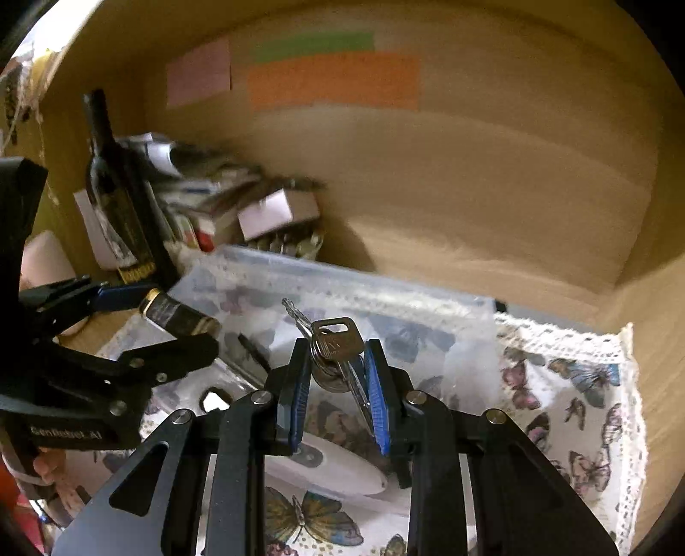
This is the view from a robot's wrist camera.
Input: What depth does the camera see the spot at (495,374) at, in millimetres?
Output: Approximately 204 millimetres.
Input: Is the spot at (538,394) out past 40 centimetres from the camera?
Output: no
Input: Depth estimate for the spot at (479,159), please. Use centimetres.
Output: The depth is 22.0 centimetres.
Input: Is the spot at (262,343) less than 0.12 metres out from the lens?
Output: no
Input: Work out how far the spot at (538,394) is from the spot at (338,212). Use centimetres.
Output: 30.6 centimetres
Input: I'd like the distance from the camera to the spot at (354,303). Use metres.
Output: That's 0.281 metres.
